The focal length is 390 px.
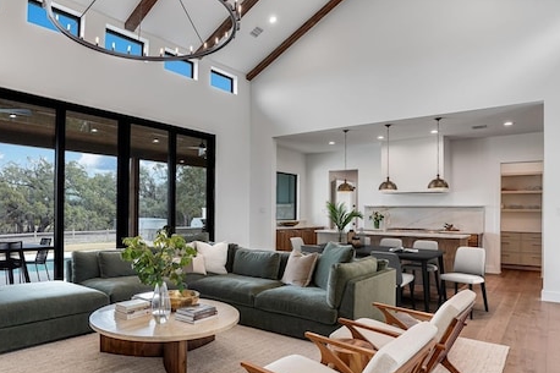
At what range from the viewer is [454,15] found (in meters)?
6.68

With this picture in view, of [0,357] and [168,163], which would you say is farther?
[168,163]

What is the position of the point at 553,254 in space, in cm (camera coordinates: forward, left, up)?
(584, -378, -97)

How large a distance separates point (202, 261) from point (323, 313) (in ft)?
6.40

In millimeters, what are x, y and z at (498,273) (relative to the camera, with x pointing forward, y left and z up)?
(8415, -4407, -1791)

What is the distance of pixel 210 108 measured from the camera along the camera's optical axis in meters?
7.96

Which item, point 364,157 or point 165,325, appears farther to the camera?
point 364,157

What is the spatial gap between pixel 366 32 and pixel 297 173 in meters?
4.66

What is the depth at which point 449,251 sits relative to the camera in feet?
24.8

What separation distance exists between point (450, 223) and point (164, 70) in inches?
265

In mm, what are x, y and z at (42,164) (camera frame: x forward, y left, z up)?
(5226, 3318, 307)

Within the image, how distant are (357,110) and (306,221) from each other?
4.74m

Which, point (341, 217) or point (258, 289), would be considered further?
point (341, 217)

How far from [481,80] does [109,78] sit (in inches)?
226

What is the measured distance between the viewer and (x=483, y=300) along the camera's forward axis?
545cm

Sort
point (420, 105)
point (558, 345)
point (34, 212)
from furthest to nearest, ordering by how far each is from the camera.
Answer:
point (420, 105) > point (34, 212) > point (558, 345)

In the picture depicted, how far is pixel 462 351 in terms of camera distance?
3.67 meters

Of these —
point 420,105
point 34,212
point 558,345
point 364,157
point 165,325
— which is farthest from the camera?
point 364,157

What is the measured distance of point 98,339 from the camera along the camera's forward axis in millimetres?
3511

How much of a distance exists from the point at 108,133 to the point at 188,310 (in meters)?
4.09

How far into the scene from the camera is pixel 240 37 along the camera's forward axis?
7.67 metres

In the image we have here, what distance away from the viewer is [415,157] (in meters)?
8.80

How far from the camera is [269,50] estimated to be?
8.37 metres
